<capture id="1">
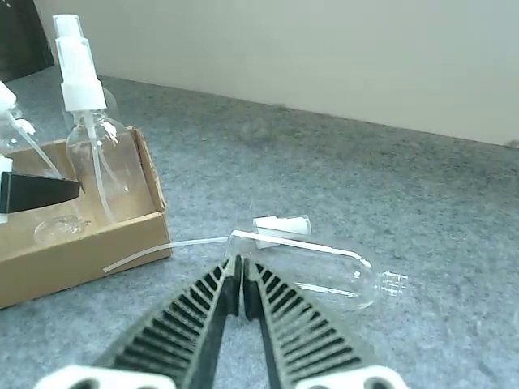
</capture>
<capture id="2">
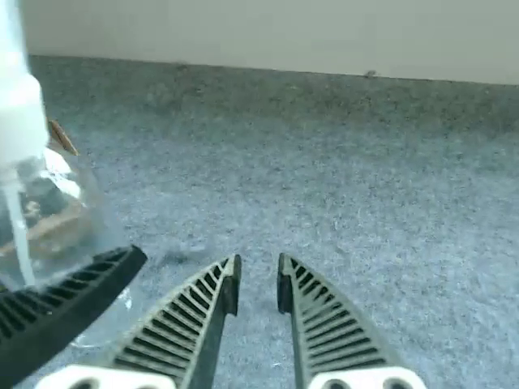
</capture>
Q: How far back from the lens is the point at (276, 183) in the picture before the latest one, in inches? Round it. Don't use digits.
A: thirteen inches
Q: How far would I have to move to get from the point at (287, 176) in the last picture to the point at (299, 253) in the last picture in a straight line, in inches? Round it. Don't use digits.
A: four inches
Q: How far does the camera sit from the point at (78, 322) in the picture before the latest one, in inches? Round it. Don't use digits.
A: nine inches
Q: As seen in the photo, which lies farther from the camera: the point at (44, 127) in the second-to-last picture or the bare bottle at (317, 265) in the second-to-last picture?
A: the point at (44, 127) in the second-to-last picture
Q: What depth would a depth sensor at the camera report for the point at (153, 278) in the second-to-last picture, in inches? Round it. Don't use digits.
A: ten inches
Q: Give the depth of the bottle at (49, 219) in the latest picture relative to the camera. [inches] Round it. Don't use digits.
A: four inches
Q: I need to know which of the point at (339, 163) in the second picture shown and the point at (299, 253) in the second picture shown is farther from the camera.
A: the point at (339, 163) in the second picture shown
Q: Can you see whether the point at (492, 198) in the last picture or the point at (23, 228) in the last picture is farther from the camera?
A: the point at (492, 198) in the last picture
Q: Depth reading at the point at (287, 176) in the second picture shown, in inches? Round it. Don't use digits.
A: fifteen inches
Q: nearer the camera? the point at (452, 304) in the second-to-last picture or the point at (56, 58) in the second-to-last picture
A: the point at (452, 304) in the second-to-last picture
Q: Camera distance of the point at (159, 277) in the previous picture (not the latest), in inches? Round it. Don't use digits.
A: ten inches
